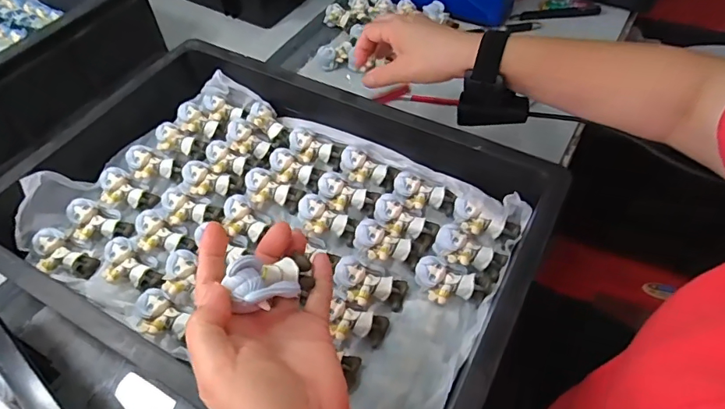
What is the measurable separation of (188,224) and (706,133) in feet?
1.53

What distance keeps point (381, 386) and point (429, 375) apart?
3.9 centimetres

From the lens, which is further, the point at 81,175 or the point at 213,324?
the point at 81,175

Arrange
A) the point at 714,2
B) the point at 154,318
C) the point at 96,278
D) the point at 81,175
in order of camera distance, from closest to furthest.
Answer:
the point at 154,318, the point at 96,278, the point at 81,175, the point at 714,2

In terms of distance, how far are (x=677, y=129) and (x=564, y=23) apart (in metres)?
0.34

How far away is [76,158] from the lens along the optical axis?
0.49 meters

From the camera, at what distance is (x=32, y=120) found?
55.3 centimetres

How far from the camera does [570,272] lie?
87.1 cm

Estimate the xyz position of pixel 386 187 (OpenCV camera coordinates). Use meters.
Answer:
(0.025, -0.018, 0.483)

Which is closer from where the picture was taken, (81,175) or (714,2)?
(81,175)

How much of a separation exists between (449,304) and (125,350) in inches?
9.82

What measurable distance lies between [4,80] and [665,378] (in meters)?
0.66

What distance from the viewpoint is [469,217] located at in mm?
429

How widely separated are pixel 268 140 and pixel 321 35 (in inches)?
9.91

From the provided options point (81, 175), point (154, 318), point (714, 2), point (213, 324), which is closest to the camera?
point (213, 324)

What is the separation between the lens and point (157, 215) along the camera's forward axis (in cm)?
43.9

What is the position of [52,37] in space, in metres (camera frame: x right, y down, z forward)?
(-0.354, -0.190, 0.528)

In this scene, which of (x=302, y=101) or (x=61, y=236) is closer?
(x=61, y=236)

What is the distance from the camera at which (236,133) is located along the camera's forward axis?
50.1cm

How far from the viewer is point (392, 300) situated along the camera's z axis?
15.82 inches

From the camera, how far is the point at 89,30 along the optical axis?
0.56m

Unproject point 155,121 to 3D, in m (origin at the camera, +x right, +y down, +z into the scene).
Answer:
(-0.240, -0.096, 0.536)

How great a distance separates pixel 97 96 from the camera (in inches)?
23.75
